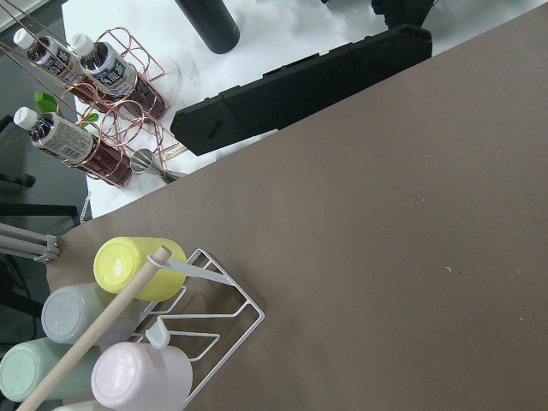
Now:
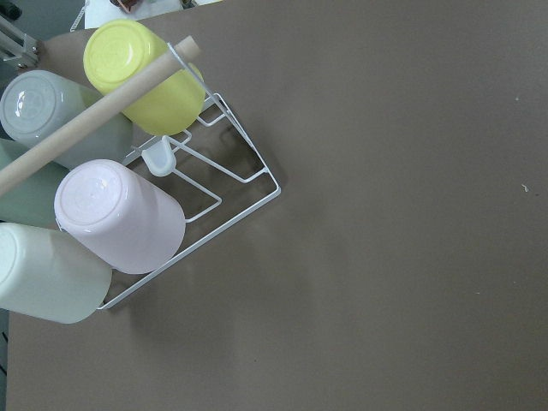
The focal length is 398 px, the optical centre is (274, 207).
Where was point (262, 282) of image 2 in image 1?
[267, 396]
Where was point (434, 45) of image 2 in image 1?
[351, 173]
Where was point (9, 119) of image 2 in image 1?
[51, 329]
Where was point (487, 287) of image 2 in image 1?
[443, 359]
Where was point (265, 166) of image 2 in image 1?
[246, 299]
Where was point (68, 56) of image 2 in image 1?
[84, 244]
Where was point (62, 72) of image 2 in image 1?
[80, 257]
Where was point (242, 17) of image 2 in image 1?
[206, 183]
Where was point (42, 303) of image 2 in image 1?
out of view
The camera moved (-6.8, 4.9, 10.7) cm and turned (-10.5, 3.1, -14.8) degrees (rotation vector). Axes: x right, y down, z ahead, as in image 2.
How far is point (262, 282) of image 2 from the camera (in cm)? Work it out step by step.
In image 1: (267, 396)
Lens distortion: small
Without the rotation = (267, 396) rotated by (10.5, -3.1, 14.8) degrees = (210, 304)
Disparity in x = 210 - 262 = -52 px
Pixels from centre = 210 - 274 = -64 px
Depth = (focal length * move right - pixels from centre * move ahead) / disparity = (398 * (-6.8) - (-64) * 10.7) / (-52) = (-2706.4 - (-684.8)) / (-52) = -2021.6 / (-52) = 38.9 cm
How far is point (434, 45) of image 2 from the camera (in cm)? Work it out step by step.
In image 1: (351, 173)
Lens distortion: small
Without the rotation = (351, 173) rotated by (10.5, -3.1, 14.8) degrees = (347, 118)
Disparity in x = 347 - 434 = -87 px
Pixels from centre = 347 - 274 = 73 px
Depth = (focal length * move right - pixels from centre * move ahead) / disparity = (398 * (-6.8) - 73 * 10.7) / (-87) = (-2706.4 - 781.1) / (-87) = -3487.5 / (-87) = 40.1 cm
